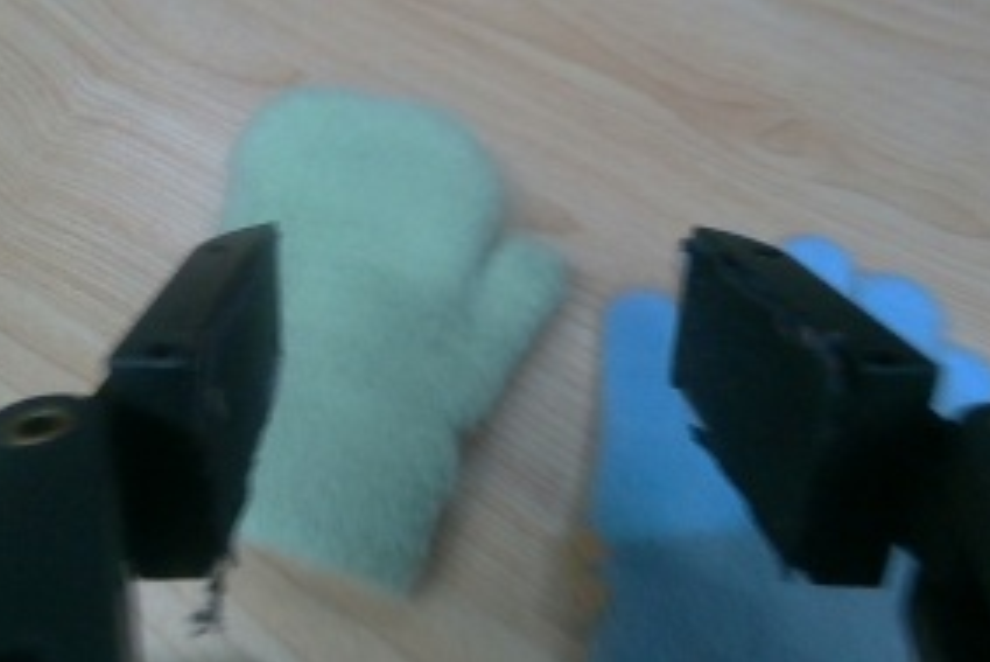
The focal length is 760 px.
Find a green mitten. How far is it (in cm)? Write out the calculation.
Pixel: (425, 295)
Edges: (288, 556), (435, 114)
Size in pixels = sqrt((435 - 288)**2 + (556 - 114)**2) = 466 px
Real size ~ 10.7 cm
Distance from the camera = focal length * real size / size in pixels = 760 * 10.7 / 466 = 17.5 cm
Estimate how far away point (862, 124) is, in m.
0.221
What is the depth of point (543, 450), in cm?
17.8
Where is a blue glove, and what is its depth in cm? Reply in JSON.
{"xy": [711, 611], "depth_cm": 14.9}
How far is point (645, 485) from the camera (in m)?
0.166
